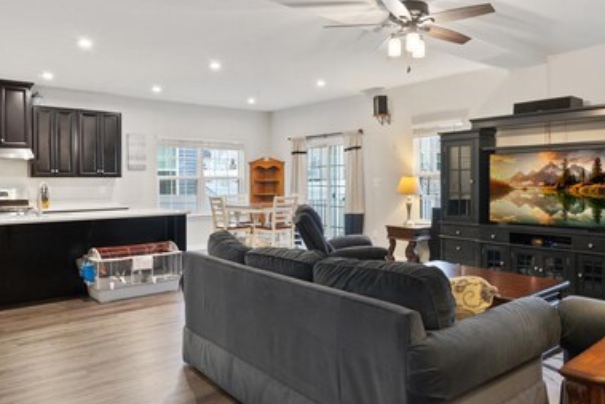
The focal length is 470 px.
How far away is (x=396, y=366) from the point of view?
178 centimetres

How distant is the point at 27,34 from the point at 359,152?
4750 millimetres

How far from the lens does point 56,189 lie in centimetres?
756

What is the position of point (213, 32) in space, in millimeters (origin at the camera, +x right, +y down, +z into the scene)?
(-848, -1648, 4551)

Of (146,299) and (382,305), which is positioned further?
(146,299)

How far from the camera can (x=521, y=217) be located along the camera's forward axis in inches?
200

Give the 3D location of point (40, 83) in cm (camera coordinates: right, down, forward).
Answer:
(-377, -174, 710)

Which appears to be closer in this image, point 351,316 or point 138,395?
point 351,316

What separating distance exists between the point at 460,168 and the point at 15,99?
242 inches

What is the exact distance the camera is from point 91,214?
5.64m

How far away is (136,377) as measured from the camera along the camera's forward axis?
330 cm

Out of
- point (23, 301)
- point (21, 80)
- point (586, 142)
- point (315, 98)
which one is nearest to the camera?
point (586, 142)

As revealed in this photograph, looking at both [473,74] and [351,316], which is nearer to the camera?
[351,316]

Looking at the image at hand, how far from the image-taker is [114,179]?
8.08 metres

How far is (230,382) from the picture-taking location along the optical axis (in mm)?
2886

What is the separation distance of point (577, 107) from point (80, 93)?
23.2ft

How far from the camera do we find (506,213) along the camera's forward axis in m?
5.22

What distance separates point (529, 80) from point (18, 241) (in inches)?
237

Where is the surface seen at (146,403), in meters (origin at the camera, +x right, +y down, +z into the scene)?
(-0.90, 1.18, 2.91)

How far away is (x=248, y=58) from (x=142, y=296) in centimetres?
299

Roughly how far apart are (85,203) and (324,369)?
21.8 feet

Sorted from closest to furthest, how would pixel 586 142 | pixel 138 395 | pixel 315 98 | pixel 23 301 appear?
1. pixel 138 395
2. pixel 586 142
3. pixel 23 301
4. pixel 315 98

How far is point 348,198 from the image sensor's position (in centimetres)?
782
